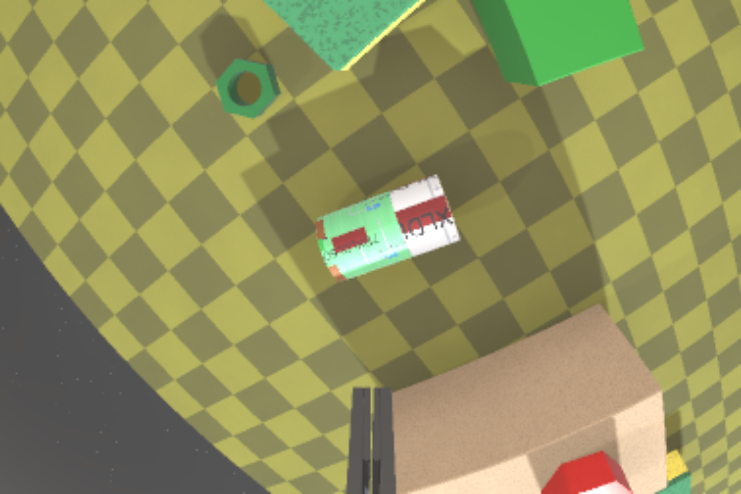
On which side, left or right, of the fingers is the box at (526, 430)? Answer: That's right.
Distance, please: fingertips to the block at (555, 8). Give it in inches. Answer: 5.9 inches.
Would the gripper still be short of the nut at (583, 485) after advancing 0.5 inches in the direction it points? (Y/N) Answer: Y
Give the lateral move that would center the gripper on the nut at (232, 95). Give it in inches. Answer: For the nut at (232, 95): 2.6 inches to the left.
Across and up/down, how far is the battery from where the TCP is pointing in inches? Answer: Just 0.2 inches to the right and 0.7 inches up.
